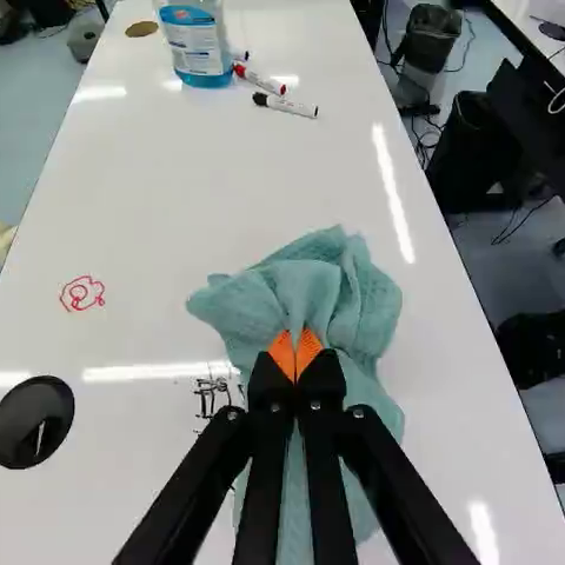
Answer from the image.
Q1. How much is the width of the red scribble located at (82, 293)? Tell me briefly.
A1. Maybe 5.4 centimeters.

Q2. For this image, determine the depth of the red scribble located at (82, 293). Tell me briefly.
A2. Looks like 34.5 centimeters.

